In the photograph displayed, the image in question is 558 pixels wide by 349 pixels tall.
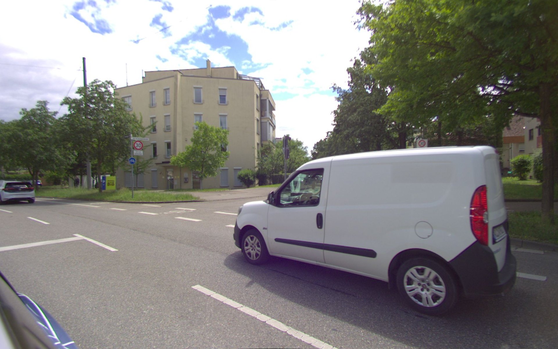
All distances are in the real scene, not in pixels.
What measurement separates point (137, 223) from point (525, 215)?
1018cm

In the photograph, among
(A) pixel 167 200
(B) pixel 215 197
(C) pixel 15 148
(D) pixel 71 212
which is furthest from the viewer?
(C) pixel 15 148

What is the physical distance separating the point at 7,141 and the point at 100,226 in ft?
94.3

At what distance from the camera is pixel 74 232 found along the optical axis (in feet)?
27.2

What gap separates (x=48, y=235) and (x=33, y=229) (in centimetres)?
175

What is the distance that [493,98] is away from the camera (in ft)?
28.7

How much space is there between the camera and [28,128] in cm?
2780

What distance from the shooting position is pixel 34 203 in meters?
18.4

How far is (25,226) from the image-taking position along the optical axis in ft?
31.2

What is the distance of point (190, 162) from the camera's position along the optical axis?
89.5ft

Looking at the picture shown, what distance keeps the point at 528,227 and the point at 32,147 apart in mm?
37865

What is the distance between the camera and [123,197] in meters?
18.6

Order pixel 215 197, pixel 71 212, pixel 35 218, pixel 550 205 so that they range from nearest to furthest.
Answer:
pixel 550 205 → pixel 35 218 → pixel 71 212 → pixel 215 197

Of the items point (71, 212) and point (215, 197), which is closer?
point (71, 212)

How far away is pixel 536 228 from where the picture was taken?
2.47m

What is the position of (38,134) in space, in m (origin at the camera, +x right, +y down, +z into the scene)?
(-24.18, -3.85, 29.63)

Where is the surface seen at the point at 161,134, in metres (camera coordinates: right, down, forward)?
(-12.69, -4.29, 32.57)

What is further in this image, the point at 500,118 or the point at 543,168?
the point at 500,118

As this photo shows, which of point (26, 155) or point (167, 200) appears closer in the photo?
point (167, 200)

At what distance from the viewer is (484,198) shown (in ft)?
9.01

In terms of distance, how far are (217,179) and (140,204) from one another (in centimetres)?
1588

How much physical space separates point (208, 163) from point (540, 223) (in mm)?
25147

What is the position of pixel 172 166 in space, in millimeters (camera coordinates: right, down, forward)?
(-10567, -746, 29986)
